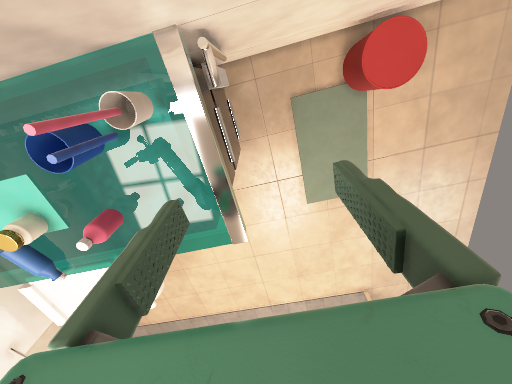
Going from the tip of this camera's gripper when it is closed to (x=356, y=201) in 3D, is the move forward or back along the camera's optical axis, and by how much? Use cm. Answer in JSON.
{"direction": "back", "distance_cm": 4.0}

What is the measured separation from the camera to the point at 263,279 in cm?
204.9

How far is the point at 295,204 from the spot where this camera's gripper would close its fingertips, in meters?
1.553

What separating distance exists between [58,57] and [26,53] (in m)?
0.067

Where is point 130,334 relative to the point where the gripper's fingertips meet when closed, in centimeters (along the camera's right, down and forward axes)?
(-5.2, 5.6, -5.8)

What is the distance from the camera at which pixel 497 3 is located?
110.8cm

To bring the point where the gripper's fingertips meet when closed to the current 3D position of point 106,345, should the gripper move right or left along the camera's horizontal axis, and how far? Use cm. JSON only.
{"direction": "left", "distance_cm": 3.4}

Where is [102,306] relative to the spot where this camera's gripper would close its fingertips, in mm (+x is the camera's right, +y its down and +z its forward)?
(-57, 40, -67)

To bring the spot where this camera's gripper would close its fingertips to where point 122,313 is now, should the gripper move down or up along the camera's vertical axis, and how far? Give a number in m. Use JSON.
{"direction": "down", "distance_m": 0.047}

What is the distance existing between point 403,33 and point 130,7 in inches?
44.30

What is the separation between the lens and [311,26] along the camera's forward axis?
0.838m

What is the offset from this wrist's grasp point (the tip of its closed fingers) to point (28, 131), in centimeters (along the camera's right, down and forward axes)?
(-26.8, -7.4, 10.5)

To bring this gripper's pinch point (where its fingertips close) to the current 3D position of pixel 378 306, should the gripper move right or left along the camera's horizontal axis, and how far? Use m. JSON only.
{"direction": "right", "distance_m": 0.024}

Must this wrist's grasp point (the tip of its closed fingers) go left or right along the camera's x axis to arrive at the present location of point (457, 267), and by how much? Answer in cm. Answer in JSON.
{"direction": "right", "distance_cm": 5.3}

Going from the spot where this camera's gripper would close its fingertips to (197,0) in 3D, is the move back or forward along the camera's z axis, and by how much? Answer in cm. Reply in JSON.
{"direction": "forward", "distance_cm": 19.6}

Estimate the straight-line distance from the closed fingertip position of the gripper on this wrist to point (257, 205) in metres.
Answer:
1.528

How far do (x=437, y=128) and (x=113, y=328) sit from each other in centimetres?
186.8

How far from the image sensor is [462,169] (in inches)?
60.20

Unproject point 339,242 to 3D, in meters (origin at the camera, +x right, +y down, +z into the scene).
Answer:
(0.717, 0.434, 1.838)

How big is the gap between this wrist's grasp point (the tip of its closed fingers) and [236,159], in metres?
1.008
